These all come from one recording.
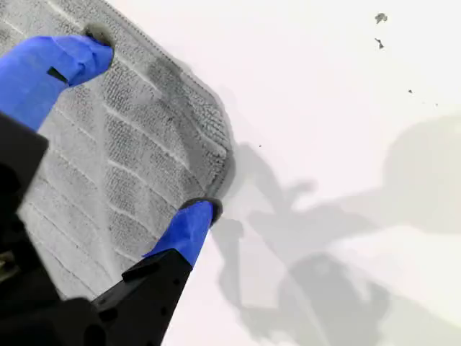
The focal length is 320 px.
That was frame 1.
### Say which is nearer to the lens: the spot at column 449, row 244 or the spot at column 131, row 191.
The spot at column 449, row 244.

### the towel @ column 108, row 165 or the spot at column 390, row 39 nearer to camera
The spot at column 390, row 39.

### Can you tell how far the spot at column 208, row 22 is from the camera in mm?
155 mm.

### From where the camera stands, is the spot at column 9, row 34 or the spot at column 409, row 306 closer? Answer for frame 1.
The spot at column 409, row 306.

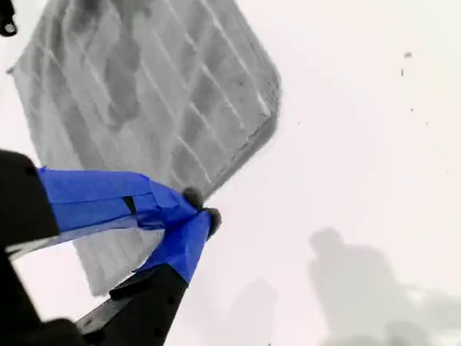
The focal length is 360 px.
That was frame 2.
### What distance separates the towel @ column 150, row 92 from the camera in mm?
300 mm.

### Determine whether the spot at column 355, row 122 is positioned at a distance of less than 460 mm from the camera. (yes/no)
Yes.

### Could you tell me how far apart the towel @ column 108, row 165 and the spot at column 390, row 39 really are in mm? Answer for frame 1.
153 mm.

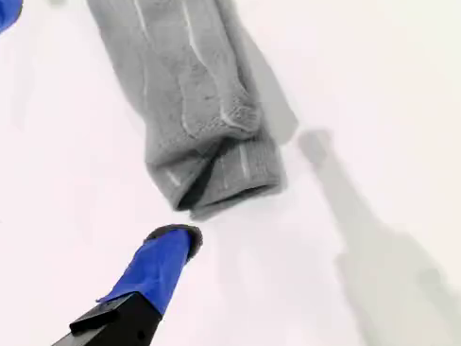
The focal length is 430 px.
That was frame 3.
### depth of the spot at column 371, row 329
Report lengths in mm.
204 mm.

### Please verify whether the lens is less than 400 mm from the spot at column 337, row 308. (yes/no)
Yes.

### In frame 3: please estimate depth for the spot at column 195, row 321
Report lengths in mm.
250 mm.

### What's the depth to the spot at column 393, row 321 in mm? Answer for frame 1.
152 mm.

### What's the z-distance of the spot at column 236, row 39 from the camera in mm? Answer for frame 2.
253 mm.

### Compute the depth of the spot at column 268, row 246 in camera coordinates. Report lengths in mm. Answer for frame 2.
241 mm.

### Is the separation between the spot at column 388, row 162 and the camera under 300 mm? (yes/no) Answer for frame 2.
Yes.

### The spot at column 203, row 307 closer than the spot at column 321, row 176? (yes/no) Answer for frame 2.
No.

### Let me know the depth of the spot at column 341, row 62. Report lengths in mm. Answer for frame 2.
208 mm.

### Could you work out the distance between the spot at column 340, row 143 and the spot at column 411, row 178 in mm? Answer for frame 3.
35 mm.

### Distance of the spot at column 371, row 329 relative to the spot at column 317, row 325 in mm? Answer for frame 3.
27 mm.

